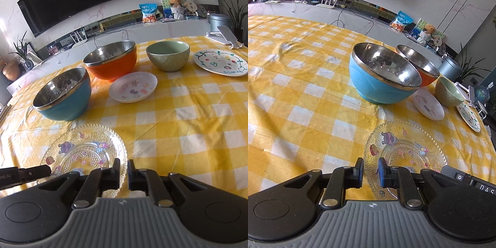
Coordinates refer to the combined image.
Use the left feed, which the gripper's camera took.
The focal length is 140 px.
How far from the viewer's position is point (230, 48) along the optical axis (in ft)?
0.977

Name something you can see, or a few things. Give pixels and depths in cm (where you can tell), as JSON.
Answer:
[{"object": "small white plate", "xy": [133, 87], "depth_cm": 27.2}, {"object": "blue bowl", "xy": [65, 97], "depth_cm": 20.6}, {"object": "orange bowl", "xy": [113, 61], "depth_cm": 25.3}, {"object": "clear glass plate", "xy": [86, 151]}, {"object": "green bowl", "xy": [168, 55], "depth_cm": 23.1}]

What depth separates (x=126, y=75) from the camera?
0.291m

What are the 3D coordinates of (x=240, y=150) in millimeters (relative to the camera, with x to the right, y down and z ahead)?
(143, 31, 132)

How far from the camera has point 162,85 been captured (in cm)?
25.6

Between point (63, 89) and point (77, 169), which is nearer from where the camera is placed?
point (77, 169)

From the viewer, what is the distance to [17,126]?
348mm

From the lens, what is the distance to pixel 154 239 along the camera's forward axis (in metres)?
0.034

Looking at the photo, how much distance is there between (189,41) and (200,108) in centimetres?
33.5

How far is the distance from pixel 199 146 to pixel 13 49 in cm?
245.1

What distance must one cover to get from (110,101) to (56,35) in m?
1.825

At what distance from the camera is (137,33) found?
1.225m

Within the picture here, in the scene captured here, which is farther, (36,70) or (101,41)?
(36,70)

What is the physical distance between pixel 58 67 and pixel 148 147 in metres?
1.766

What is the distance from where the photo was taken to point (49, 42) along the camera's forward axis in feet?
4.953

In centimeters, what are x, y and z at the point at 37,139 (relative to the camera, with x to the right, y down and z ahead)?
(-18.8, 3.1, 26.8)

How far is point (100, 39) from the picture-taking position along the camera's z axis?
1.288 m
